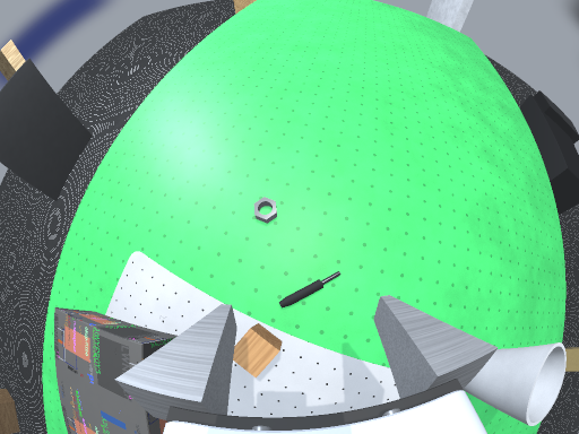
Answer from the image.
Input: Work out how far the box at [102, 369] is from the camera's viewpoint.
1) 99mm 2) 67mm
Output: 1) 99mm
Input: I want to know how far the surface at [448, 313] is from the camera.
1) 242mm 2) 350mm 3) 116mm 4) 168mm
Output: 4) 168mm
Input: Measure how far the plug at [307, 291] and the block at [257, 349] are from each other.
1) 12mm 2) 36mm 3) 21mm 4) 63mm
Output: 4) 63mm
